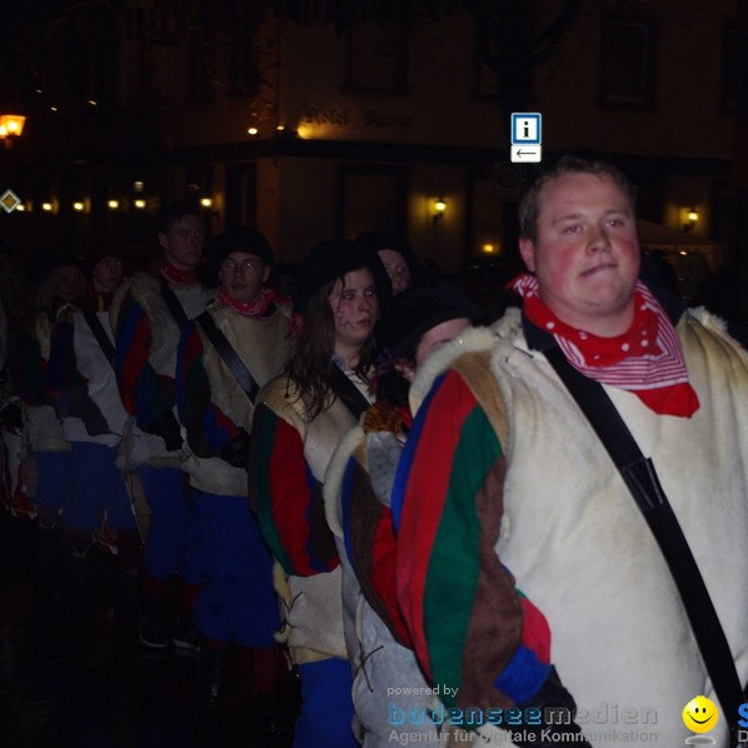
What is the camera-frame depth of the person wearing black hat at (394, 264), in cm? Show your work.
Edge pixels: (373, 230), (412, 290)
Physical span parallel to the image plane ≈ 32.1 cm
Span in the image = √((412 - 373)² + (290 - 230)²) = 72 px
Focal length ≈ 1400 px
Distance = focal length · physical span / span in the image = 1400 · 32.1 / 72 = 624.2 cm
